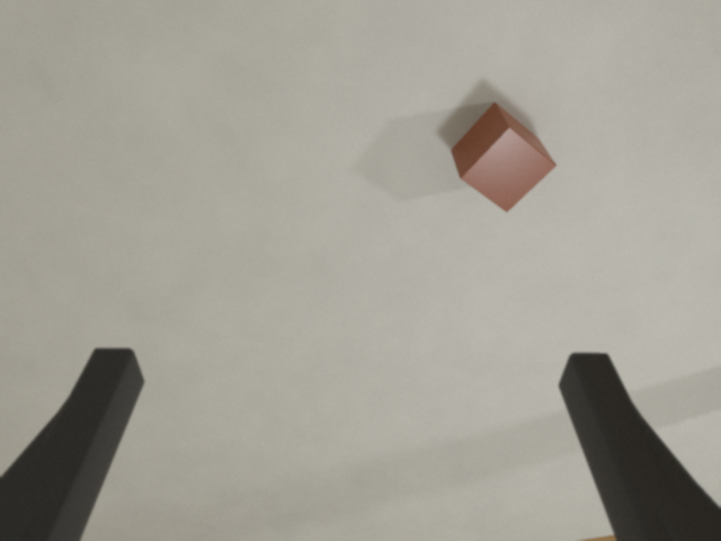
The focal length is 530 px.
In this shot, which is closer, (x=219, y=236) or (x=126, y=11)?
(x=126, y=11)

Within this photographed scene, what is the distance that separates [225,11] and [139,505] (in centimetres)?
54.6

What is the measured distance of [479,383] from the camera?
482 millimetres

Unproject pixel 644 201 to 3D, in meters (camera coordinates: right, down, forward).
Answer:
(0.197, -0.048, 0.368)

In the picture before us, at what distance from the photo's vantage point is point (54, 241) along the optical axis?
38.5 centimetres

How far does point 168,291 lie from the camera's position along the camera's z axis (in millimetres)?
414

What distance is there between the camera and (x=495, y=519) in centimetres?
62.9

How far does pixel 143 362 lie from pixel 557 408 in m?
0.382

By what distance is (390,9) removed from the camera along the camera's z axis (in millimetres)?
293

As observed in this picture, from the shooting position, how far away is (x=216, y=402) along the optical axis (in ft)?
1.626

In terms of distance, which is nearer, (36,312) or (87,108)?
(87,108)

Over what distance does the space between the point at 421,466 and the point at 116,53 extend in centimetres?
46.7

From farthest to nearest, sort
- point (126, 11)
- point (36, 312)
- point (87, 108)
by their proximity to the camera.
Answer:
point (36, 312) > point (87, 108) > point (126, 11)

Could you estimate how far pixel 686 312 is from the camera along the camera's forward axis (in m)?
0.431

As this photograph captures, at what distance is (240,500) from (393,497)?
0.570 ft

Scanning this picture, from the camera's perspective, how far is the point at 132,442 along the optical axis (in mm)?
532

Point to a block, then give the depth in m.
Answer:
(501, 158), 0.304 m

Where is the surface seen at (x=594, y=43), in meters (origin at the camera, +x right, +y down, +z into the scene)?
(0.134, -0.130, 0.304)
